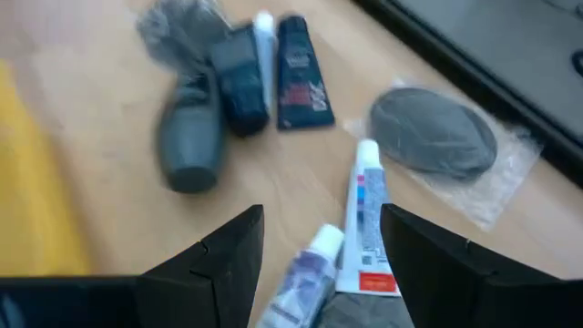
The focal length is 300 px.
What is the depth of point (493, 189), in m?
0.211
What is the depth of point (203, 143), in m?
0.176
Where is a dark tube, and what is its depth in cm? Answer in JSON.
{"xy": [301, 82], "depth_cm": 23.9}
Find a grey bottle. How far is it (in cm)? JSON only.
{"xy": [190, 137], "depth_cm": 17.6}
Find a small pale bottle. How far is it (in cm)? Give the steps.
Position in the image: (305, 272)
Endpoints: (286, 271), (328, 296)
Apparent size = sqrt((328 - 286)**2 + (296 - 271)**2) = 49 px
Real size ~ 2.7 cm
Distance from the camera = focal length * real size / apparent size = 300 * 2.7 / 49 = 16.5 cm
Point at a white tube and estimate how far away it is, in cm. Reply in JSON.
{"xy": [366, 219], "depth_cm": 18.4}
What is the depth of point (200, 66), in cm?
23.4
